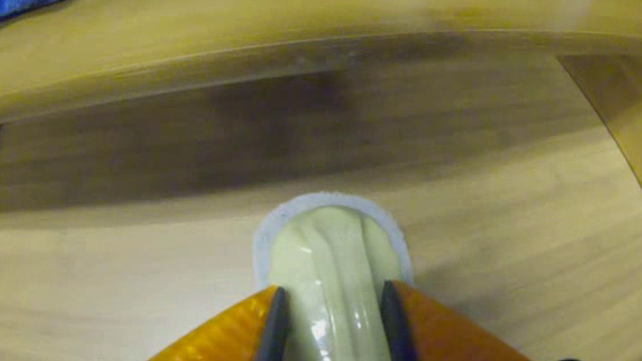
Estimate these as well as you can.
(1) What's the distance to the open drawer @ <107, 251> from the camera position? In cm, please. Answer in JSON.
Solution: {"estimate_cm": 18.4}
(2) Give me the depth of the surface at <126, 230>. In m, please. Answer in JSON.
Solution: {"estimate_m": 0.191}
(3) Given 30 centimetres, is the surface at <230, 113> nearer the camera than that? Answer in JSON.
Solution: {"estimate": true}
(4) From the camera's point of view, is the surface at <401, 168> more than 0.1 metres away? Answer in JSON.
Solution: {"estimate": true}
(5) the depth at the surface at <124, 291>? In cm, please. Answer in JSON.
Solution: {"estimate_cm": 17.3}
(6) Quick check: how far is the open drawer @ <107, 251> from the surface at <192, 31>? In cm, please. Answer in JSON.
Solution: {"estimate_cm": 15.2}
